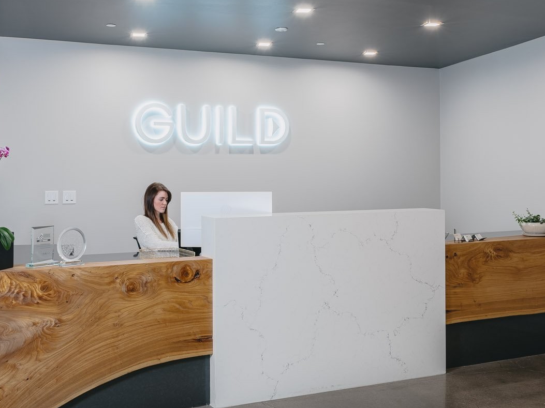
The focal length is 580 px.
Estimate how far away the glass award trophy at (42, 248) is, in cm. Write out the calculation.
Endpoints: (39, 225), (39, 266)
Real size ≈ 23.4 cm
Size in the image = 266 - 225 = 41 px
Distance from the camera = focal length × real size / size in the image = 580 × 23.4 / 41 = 331.0 cm
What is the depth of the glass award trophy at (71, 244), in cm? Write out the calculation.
Endpoints: (71, 227), (71, 265)
Real size ≈ 22.3 cm
Size in the image = 265 - 227 = 38 px
Distance from the camera = focal length × real size / size in the image = 580 × 22.3 / 38 = 340.4 cm
